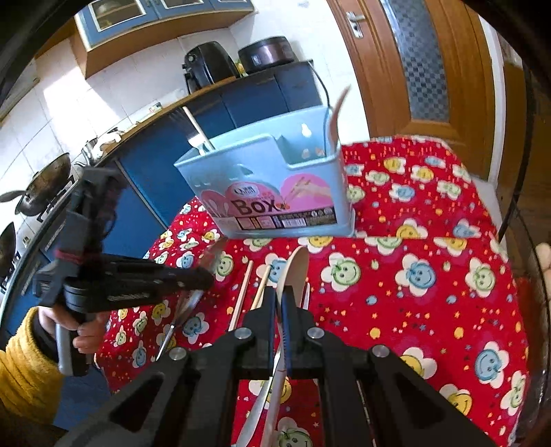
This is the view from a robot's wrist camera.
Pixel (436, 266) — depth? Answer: 154 mm
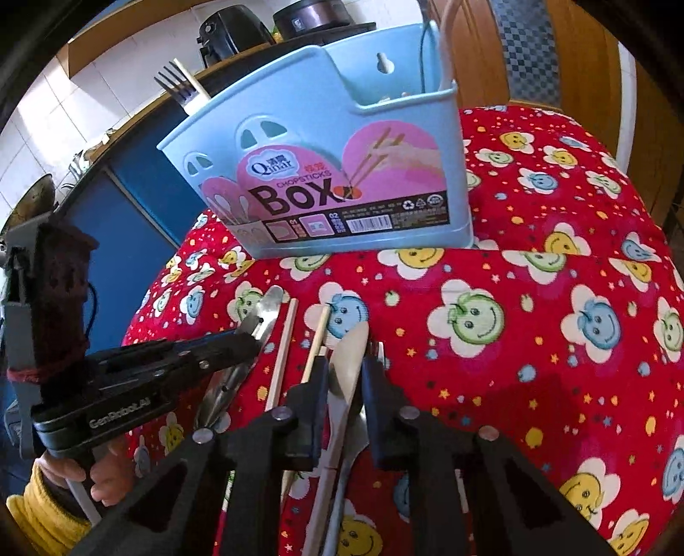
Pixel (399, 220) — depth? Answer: 146 mm
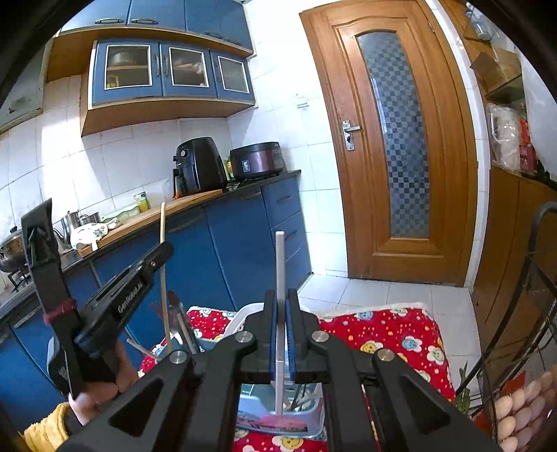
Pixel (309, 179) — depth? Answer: 1347 mm
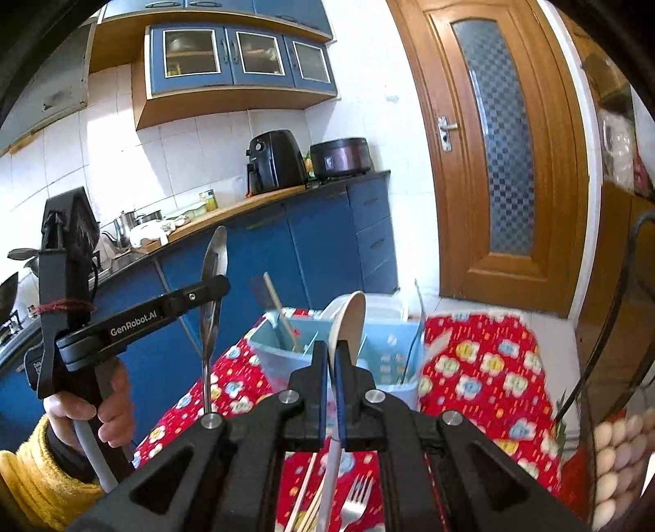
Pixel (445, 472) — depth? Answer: 50 mm
